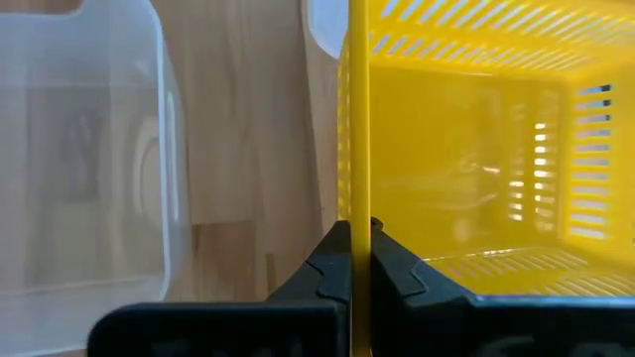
> Would you say the spot at pixel x=15, y=318 lies more than 30 cm from where the camera is?
No
> how far is the spot at pixel x=399, y=162 from the spot at pixel x=219, y=218 in real life
Answer in centimeters.
~11.6 cm
> How far is the spot at pixel x=584, y=136 to the spot at pixel x=609, y=208, in centimeters?
Somewhere around 4.8 cm.
> Depth to the spot at pixel x=219, y=218, please. Answer in centimeters.
20.1 cm or so.
> Which one's nearer, the spot at pixel x=399, y=162 or the spot at pixel x=331, y=125?
The spot at pixel x=399, y=162 is nearer.
> What depth would a depth sensor at the camera report for the spot at pixel x=609, y=208, in centimeters?
Its depth is about 19.7 cm.
> Report the depth value at the spot at pixel x=10, y=89. Answer in centimeters.
Roughly 18.3 cm.
